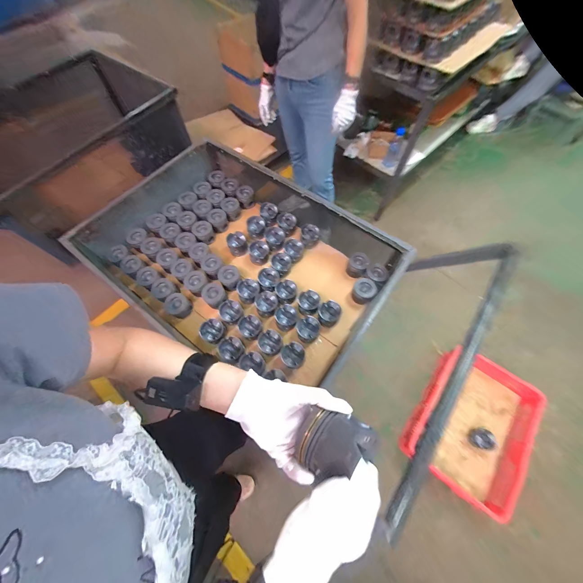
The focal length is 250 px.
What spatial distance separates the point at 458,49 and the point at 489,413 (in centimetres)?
171.2

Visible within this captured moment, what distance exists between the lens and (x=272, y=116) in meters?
1.331

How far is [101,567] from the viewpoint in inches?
7.64

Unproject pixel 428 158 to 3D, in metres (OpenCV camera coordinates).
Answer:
(1.167, -1.133, 2.143)

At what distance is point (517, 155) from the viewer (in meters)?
1.970

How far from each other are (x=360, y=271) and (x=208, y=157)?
35.68 inches

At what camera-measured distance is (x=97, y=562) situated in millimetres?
192

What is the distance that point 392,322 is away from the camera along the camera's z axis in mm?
1162

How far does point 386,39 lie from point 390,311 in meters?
1.185

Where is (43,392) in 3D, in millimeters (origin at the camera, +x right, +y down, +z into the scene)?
(-196, 80, 200)

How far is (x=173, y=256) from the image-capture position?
1097 mm

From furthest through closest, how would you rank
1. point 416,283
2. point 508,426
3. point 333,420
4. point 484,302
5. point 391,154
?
point 391,154 → point 508,426 → point 416,283 → point 484,302 → point 333,420

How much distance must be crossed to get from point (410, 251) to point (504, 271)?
316 millimetres

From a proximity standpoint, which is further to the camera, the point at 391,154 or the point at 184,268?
the point at 391,154

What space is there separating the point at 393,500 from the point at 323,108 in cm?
137.9

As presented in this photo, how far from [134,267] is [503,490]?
1832 mm

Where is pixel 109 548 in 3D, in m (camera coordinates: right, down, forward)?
(-0.148, 0.208, 0.204)

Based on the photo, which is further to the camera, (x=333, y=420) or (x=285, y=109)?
(x=285, y=109)

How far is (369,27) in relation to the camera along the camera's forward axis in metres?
1.113

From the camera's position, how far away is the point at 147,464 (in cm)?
26.6

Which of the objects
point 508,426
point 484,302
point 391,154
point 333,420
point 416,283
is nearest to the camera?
point 333,420

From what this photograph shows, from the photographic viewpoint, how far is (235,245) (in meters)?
1.111

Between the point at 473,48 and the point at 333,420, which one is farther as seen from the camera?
the point at 473,48
